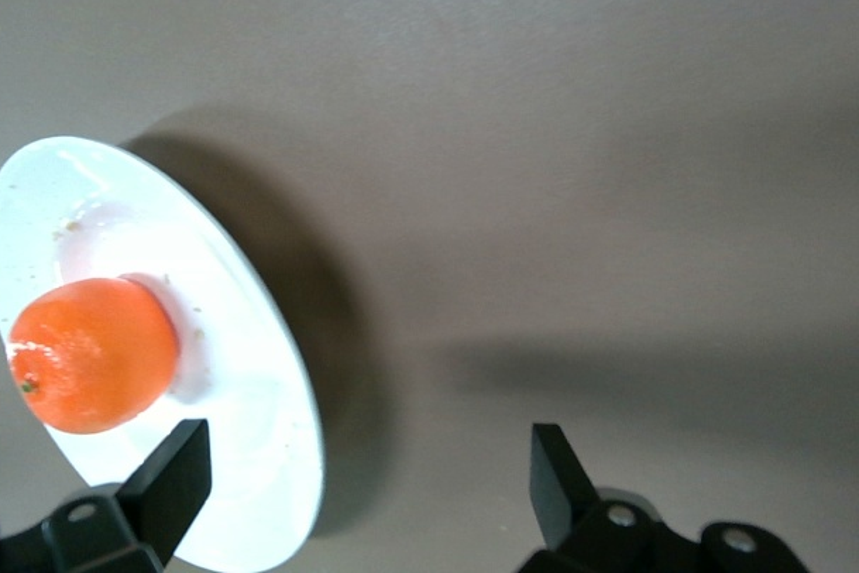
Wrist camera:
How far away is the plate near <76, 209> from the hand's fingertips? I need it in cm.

~19 cm

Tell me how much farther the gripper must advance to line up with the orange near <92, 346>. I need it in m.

~0.07 m

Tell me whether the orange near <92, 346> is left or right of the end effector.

Left

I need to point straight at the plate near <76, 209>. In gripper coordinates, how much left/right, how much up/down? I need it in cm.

Left by 15 cm, up by 6 cm

